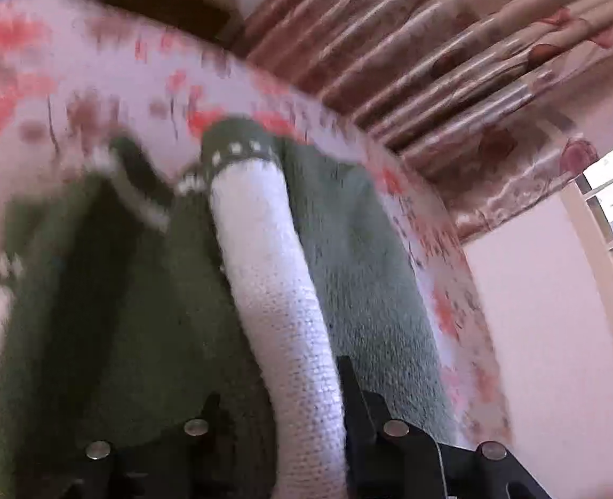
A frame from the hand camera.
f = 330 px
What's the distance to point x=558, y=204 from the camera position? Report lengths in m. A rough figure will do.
0.49 m
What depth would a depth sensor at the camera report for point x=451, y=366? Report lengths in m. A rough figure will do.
0.37 m
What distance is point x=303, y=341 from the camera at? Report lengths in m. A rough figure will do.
0.09 m
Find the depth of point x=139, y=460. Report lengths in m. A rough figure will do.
0.06 m
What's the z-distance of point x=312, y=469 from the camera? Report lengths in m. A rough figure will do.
0.07 m
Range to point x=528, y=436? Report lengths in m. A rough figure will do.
0.45 m
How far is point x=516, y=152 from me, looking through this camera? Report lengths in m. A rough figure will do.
0.55 m
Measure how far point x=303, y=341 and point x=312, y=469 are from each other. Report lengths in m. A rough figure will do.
0.03 m
